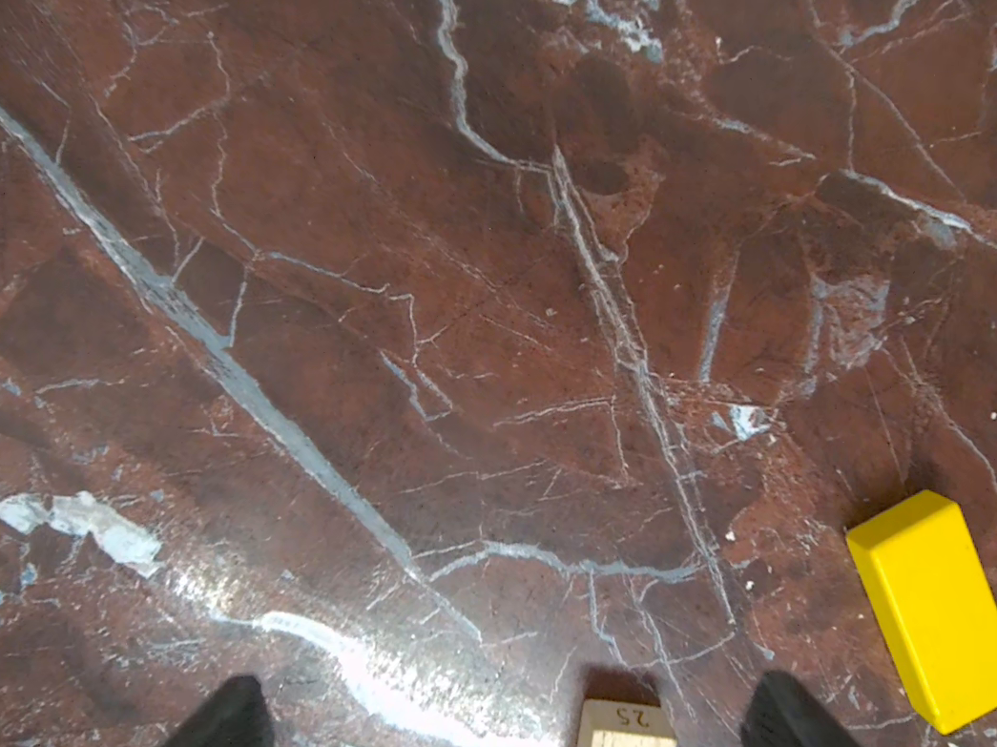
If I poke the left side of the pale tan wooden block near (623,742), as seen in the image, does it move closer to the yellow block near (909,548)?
yes
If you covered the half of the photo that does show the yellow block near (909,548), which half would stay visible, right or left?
left
